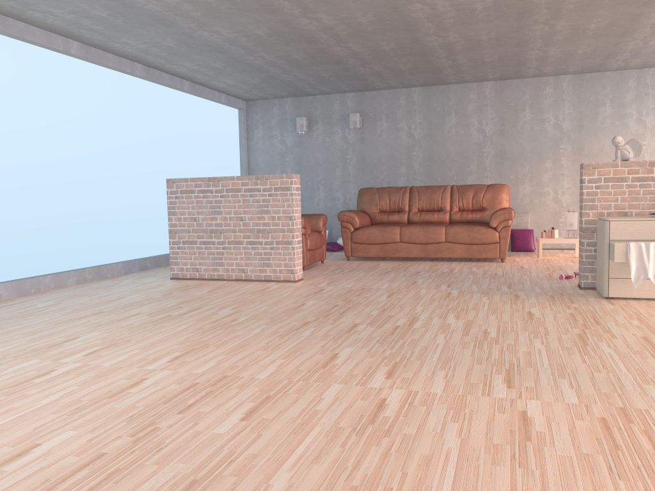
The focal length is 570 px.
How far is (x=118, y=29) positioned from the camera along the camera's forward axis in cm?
543

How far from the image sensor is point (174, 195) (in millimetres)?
5878

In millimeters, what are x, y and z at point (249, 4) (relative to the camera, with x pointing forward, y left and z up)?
(4823, 661, 2048)

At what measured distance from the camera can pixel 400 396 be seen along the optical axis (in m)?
2.31

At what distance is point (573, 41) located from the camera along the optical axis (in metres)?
6.21

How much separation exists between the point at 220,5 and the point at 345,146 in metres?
4.40

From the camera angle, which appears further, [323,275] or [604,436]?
[323,275]

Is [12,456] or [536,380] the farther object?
[536,380]

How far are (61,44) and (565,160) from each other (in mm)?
6546

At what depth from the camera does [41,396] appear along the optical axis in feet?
7.88

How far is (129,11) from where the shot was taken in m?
4.92

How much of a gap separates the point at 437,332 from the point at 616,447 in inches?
63.4

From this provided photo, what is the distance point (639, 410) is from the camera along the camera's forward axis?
2.10 metres

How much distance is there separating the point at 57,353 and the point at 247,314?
1309 mm

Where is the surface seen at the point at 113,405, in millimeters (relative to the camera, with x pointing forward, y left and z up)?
(2281, 860, -642)

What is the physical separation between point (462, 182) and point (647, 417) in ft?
22.1

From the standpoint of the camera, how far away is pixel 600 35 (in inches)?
237

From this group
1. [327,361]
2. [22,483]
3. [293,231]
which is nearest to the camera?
[22,483]

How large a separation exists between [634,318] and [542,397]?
176 cm

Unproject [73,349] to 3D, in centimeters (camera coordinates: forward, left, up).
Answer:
(318, 142, -58)

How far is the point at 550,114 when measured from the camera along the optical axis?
26.5 ft

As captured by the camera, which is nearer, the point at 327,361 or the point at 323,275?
the point at 327,361

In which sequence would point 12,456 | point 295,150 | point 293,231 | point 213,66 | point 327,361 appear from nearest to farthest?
1. point 12,456
2. point 327,361
3. point 293,231
4. point 213,66
5. point 295,150
